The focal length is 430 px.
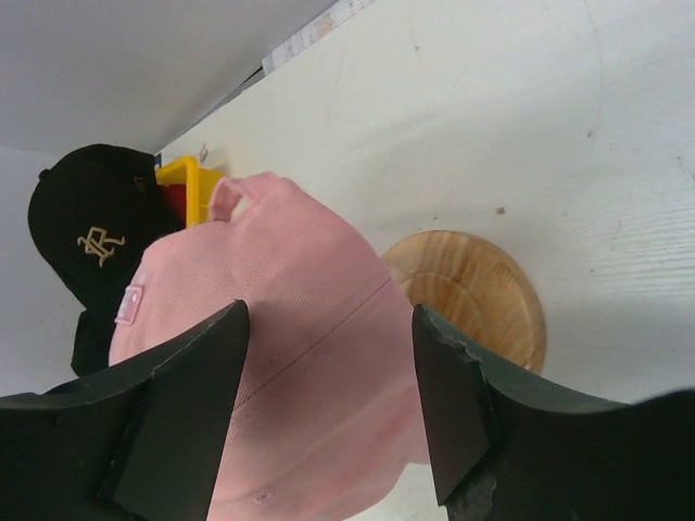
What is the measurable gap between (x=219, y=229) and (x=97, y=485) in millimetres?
119

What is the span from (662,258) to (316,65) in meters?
0.366

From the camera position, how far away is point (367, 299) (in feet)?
0.558

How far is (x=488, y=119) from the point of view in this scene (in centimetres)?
31.3

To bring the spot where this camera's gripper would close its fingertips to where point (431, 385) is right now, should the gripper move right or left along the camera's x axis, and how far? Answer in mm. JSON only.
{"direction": "right", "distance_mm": 29}

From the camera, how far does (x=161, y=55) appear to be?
518mm

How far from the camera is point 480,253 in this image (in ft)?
0.969

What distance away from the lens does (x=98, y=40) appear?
0.477 metres

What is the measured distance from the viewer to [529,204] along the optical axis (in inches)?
11.48

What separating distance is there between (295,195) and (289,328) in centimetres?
5.5

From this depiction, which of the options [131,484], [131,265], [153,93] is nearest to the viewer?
[131,484]

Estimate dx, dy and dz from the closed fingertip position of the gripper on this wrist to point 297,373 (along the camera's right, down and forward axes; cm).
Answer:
(-1.3, 2.4, 1.3)

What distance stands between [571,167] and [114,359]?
0.921 feet

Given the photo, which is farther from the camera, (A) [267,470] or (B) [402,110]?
(B) [402,110]

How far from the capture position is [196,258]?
16.6 centimetres

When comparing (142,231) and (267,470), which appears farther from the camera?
(142,231)

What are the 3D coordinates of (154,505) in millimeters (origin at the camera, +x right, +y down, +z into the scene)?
(-37, 45, 80)

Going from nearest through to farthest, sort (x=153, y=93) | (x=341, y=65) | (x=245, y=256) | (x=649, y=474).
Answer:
(x=649, y=474) → (x=245, y=256) → (x=341, y=65) → (x=153, y=93)

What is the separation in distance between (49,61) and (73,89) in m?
0.065

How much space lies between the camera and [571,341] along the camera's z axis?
10.73 inches

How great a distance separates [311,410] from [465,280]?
0.173 m

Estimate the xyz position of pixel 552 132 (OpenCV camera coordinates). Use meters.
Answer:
(0.136, -0.089, 0.281)

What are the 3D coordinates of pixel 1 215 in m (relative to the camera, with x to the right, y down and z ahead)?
(-0.574, -0.085, 0.697)

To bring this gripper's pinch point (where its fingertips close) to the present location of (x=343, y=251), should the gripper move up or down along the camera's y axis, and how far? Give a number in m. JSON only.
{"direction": "up", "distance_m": 0.023}

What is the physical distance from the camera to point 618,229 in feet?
0.834

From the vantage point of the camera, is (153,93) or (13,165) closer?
(153,93)

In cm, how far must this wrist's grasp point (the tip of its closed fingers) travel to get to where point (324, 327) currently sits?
1.6
